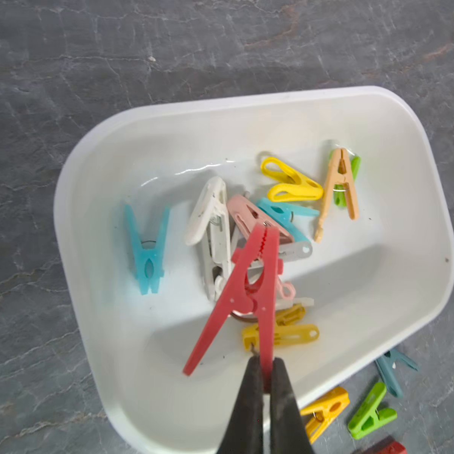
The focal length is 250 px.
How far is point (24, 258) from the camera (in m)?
0.151
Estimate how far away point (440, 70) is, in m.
0.320
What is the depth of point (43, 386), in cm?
14.9
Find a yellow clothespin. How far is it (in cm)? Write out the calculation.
Position in the image: (300, 188)
Endpoints: (278, 202), (297, 171)
Size in the image = √((297 − 278)² + (202 − 171)²) = 36 px
Real size ≈ 3.0 cm
Depth = focal length × real size ÷ size in the image = 250 × 3.0 ÷ 36 = 20.8 cm
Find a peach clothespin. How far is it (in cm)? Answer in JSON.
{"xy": [340, 167], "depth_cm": 22.2}
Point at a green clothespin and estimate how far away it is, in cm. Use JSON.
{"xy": [370, 418], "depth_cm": 22.4}
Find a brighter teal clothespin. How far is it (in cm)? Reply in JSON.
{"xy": [149, 257], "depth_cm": 16.2}
